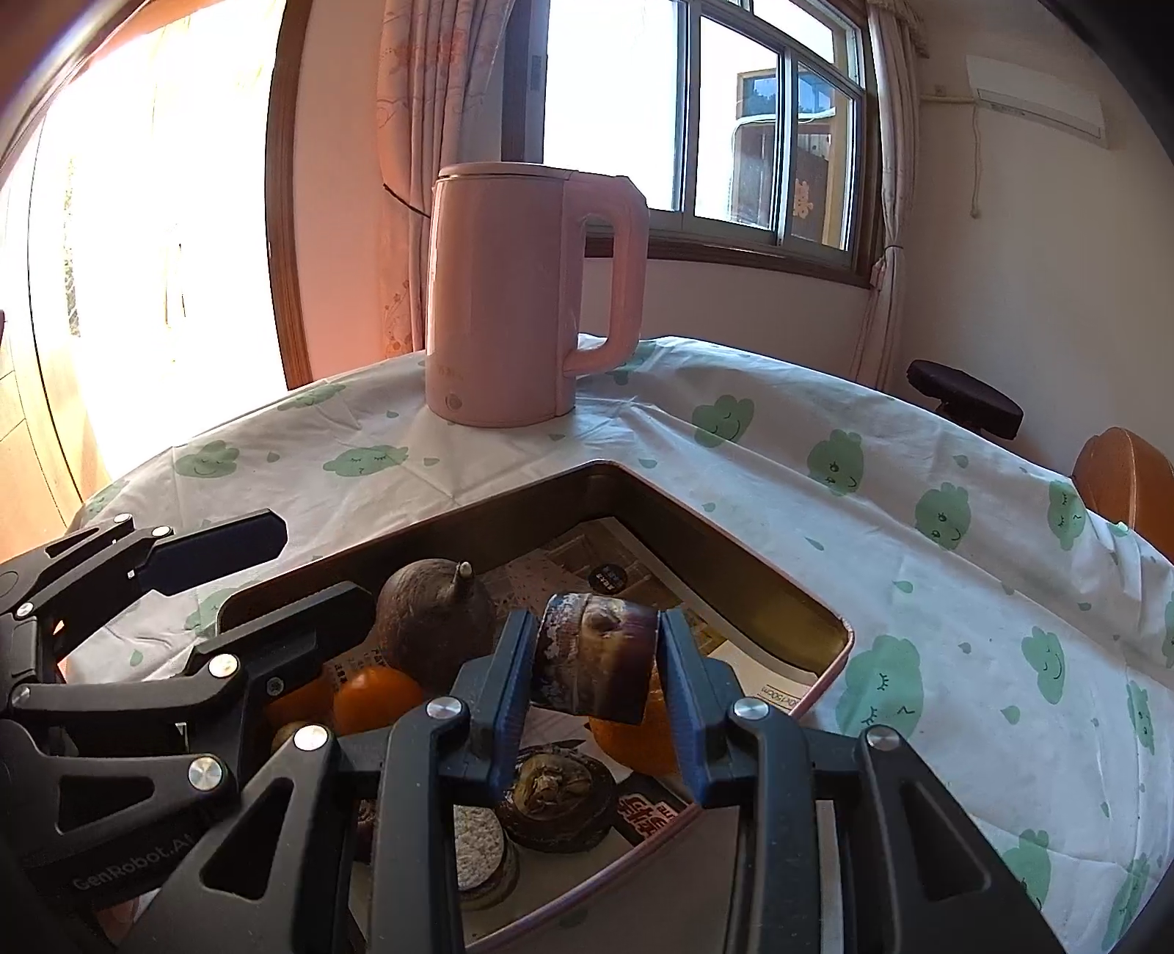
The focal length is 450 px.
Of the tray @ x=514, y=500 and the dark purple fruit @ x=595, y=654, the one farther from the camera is the tray.
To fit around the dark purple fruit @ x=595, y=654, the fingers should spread 3 centimetres.
